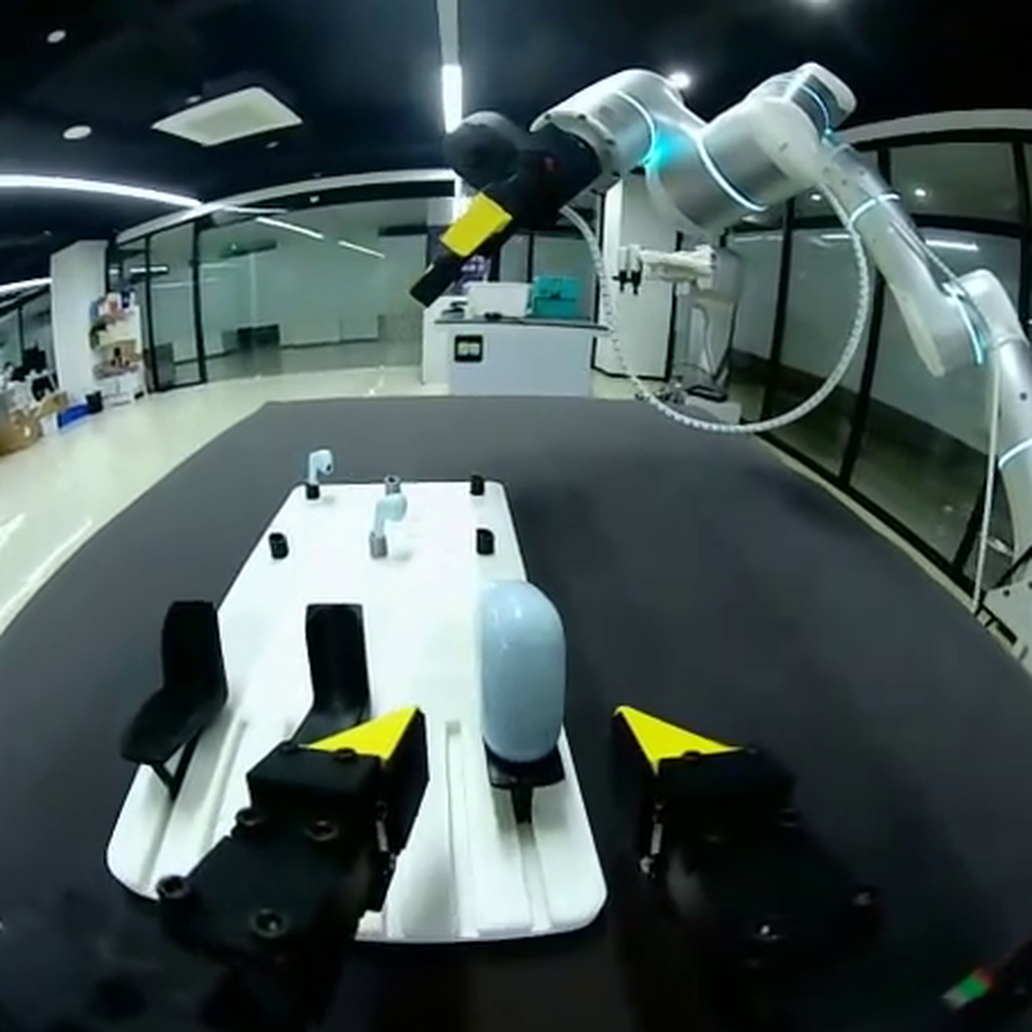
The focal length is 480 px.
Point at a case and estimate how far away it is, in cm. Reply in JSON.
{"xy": [523, 664], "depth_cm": 11.0}
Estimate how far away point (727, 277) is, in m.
2.715
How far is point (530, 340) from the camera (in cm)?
231.7
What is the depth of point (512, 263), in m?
4.139
